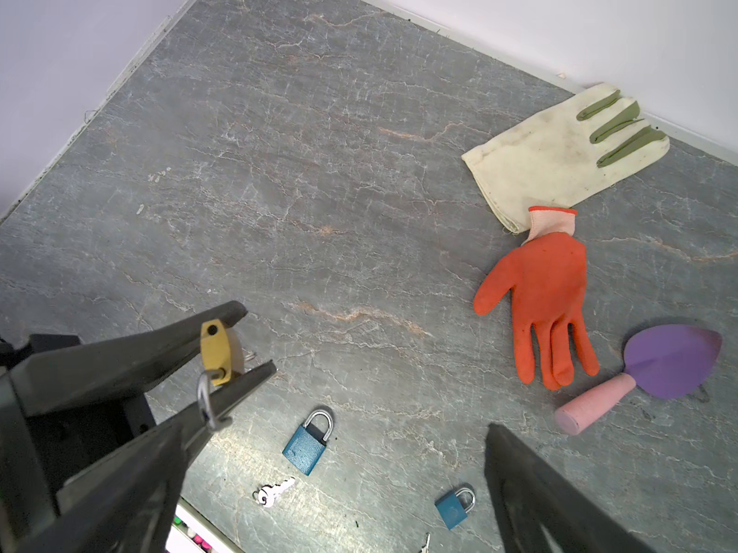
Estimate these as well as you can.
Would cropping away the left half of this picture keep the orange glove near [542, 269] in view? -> yes
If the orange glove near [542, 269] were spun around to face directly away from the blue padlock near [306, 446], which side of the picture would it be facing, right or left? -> right
